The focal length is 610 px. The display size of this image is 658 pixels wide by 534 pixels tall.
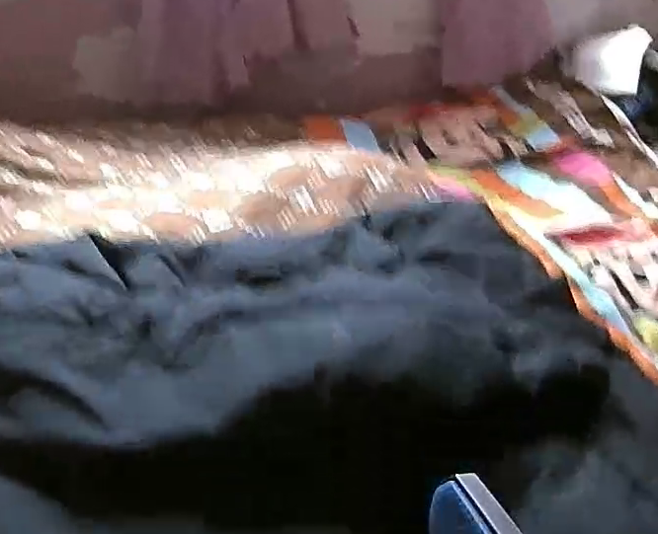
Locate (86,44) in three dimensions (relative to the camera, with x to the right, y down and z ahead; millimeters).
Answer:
(-478, -471, 1124)

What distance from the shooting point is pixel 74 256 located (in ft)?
1.590

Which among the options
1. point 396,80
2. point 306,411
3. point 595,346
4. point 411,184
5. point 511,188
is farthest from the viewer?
point 396,80

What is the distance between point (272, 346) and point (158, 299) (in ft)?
0.362

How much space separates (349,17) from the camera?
128.5 centimetres

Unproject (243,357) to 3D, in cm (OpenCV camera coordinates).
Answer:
(-4.9, 5.3, 34.8)

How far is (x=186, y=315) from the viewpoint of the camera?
15.63 inches

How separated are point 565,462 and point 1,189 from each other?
765 mm

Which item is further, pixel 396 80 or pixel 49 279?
pixel 396 80

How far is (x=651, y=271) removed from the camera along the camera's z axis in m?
0.796

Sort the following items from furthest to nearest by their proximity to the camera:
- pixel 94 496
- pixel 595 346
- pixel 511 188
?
pixel 511 188 → pixel 595 346 → pixel 94 496

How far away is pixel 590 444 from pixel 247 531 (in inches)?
8.83

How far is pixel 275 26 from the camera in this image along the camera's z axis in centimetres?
118.6

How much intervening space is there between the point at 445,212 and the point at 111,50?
0.871m

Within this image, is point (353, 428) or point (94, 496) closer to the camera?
point (94, 496)

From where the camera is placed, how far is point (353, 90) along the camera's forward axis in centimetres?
137.7

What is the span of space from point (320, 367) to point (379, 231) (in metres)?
0.311

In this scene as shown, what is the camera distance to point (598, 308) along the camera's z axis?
0.577 m

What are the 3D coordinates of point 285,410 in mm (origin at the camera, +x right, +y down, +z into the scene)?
(-22, 76, 319)

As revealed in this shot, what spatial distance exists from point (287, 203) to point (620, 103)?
1.134 m

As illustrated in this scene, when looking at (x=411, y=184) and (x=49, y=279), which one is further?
(x=411, y=184)

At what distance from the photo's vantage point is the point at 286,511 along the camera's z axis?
0.296 m

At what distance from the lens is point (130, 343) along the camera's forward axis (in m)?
0.368
